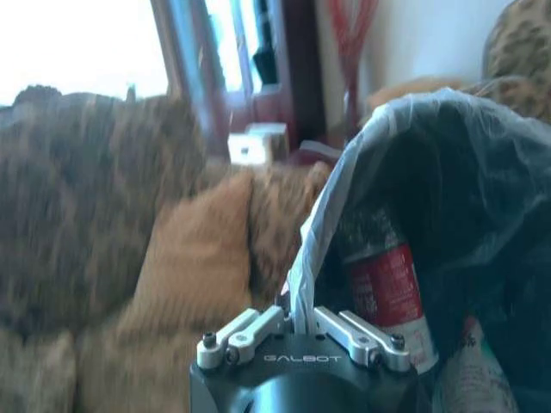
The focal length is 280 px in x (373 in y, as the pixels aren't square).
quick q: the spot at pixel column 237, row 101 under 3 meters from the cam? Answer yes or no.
yes
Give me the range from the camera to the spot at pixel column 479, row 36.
1.53 meters
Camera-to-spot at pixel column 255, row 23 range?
2.06 meters
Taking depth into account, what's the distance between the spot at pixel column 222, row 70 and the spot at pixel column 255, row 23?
0.51 meters
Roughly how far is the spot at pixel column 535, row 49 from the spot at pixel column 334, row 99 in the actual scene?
1.26 meters
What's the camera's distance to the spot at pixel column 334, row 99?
2.26 meters
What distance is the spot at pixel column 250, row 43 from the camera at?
2.15 meters
